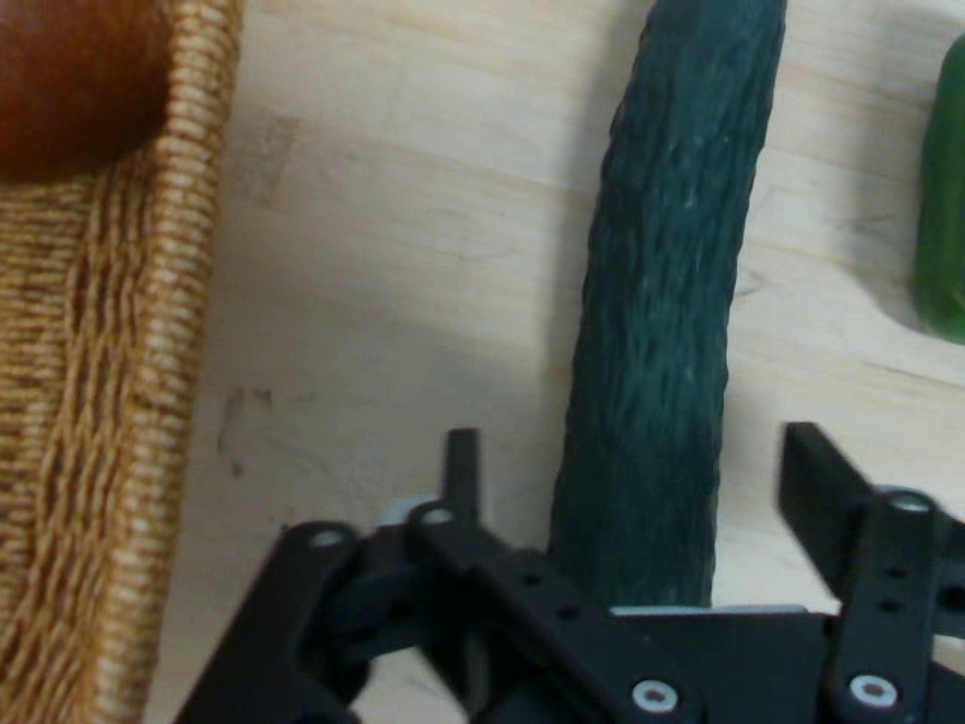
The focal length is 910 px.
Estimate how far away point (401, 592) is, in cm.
13.6
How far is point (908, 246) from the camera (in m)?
0.242
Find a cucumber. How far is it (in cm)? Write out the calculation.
Pixel: (665, 303)
Edge pixels: (583, 287), (730, 306)
Span in the image = sqrt((730 - 583)^2 + (306 - 287)^2) = 148 px
Physical span: about 3.4 cm
Distance = focal length * physical span / span in the image = 910 * 3.4 / 148 = 20.9 cm
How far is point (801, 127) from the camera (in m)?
0.243
